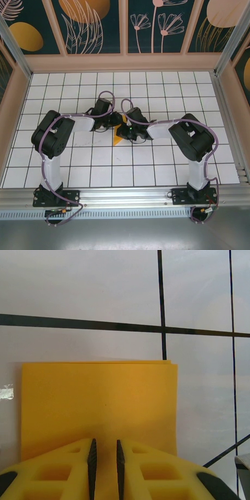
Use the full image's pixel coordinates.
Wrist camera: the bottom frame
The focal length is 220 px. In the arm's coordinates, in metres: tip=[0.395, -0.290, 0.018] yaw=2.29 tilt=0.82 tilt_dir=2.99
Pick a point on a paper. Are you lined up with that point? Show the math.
Paper: pixel (99, 402)
Spot straight below the gripper: (99, 446)
Error right in the image ≈ 0.000 m
Error up in the image ≈ 0.020 m
Image right, in the arm's axes = (cos(yaw), sin(yaw)) = (cos(2.29), sin(2.29)) = (-0.659, 0.752)
Image up, in the arm's axes = (-sin(yaw), cos(yaw)) = (-0.752, -0.659)
Move = error right * image right + error up * image up = 0.000 * (-0.659, 0.752) + 0.020 * (-0.752, -0.659) = (-0.015, -0.013) m
Goal = tip + move = (0.395, -0.290) + (-0.015, -0.013) = (0.380, -0.303) m
Length of the move = sqrt((-0.015)^2 + (-0.013)^2) = 0.01985 m
Lined up (within 0.02 m)? 0.01985 < 0.02, so yes
